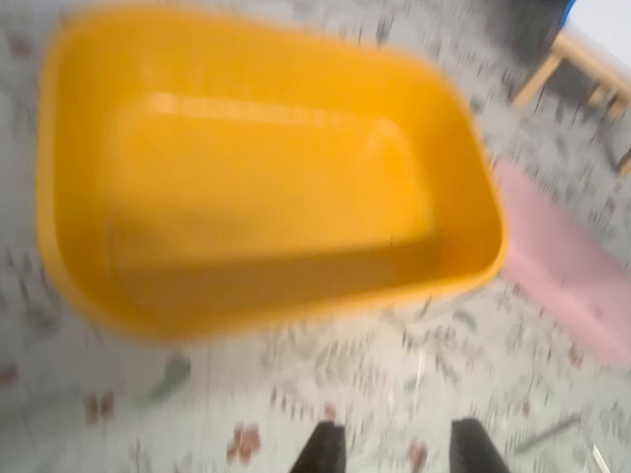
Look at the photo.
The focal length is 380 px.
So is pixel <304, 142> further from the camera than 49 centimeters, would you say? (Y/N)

N.

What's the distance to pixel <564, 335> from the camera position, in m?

0.301 meters.

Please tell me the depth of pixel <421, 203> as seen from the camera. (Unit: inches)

11.7 inches.

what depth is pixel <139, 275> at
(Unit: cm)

22.3 centimeters.

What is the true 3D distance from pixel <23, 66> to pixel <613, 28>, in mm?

470 millimeters.

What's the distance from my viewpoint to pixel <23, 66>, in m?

0.249 meters.

